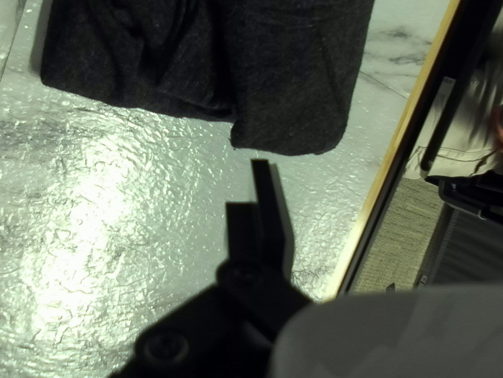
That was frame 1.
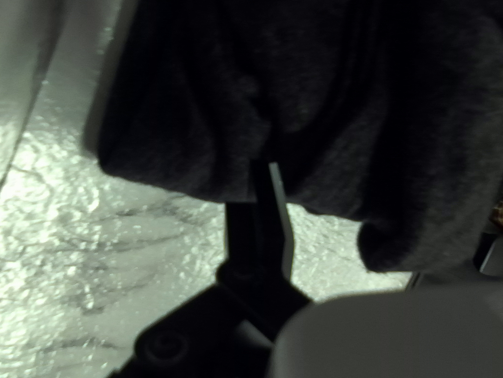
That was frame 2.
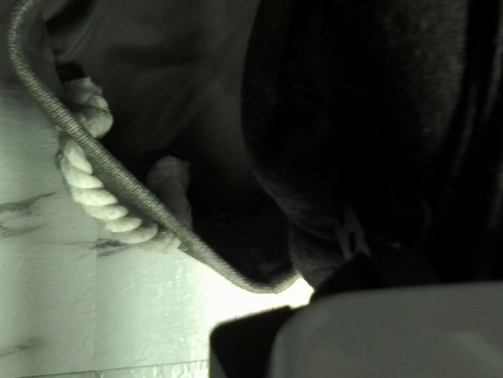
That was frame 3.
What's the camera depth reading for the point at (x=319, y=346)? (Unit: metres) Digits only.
0.075
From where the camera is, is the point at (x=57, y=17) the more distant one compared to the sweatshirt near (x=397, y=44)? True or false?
true
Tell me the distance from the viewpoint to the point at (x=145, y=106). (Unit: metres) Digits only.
0.349
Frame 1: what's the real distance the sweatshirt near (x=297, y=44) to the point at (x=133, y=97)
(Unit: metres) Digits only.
0.087
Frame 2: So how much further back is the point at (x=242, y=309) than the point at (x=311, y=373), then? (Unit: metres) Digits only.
0.029
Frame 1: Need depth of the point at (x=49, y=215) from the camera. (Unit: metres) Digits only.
0.277
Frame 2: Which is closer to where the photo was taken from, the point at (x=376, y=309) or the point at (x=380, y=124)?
point at (x=376, y=309)
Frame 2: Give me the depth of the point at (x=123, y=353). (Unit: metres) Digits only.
0.204
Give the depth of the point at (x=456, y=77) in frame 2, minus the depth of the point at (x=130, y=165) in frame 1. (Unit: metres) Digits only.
-0.161
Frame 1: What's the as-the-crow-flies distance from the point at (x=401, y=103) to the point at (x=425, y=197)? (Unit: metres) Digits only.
1.693
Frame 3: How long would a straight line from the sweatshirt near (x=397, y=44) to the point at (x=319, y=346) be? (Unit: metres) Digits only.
0.080
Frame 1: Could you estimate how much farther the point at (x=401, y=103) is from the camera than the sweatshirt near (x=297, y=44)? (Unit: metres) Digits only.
0.175
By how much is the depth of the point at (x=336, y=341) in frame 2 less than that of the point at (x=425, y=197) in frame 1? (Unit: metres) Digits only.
1.953
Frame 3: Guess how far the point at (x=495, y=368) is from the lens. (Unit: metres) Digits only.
0.072
